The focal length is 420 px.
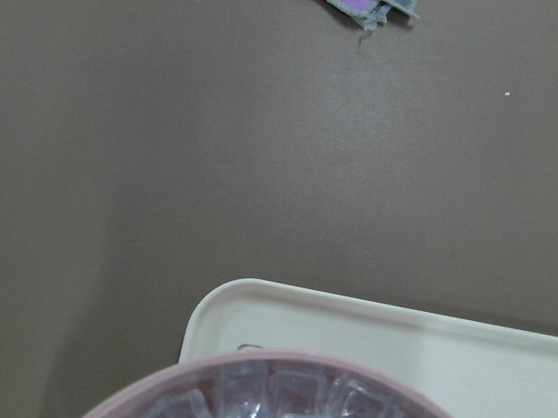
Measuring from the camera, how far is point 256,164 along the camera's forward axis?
0.27 meters

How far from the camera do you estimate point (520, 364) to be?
9.73 inches

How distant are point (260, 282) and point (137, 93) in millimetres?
147

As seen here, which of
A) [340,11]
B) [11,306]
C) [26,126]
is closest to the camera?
[11,306]

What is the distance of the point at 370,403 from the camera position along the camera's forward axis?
0.17 m

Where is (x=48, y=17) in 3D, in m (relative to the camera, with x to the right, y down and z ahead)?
(-0.157, -0.130, 0.287)

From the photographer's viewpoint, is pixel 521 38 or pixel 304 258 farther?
pixel 521 38

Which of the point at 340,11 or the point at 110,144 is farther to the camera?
the point at 340,11

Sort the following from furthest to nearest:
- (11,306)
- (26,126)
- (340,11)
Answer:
(340,11), (26,126), (11,306)

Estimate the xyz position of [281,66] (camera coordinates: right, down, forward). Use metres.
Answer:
(0.002, -0.097, 0.288)

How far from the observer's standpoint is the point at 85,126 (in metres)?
0.27

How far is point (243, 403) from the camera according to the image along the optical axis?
0.17 m

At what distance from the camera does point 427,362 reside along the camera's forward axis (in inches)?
9.62

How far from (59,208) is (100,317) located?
0.234ft

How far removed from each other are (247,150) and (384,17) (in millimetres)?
137

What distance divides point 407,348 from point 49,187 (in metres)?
0.24

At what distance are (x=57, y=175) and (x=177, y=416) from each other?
16.8cm

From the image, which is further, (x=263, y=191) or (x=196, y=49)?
(x=196, y=49)

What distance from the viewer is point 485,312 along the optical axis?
0.26 meters

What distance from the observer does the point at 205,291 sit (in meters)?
0.25

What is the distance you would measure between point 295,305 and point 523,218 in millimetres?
159

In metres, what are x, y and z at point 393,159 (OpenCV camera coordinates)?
(0.075, -0.032, 0.276)

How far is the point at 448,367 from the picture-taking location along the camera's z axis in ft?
0.80
